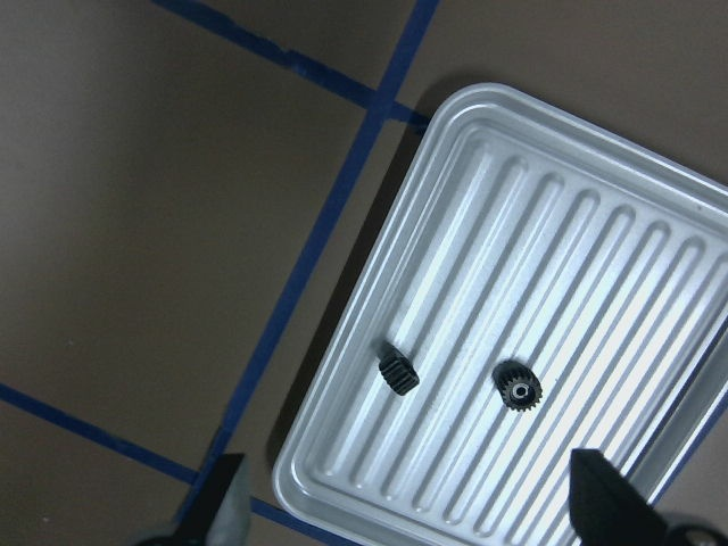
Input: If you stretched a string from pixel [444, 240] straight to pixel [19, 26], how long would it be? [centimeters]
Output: 23.9 centimeters.
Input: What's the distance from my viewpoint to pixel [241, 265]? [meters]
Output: 0.285 meters.
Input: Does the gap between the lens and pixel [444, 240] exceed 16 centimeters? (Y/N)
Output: Y.
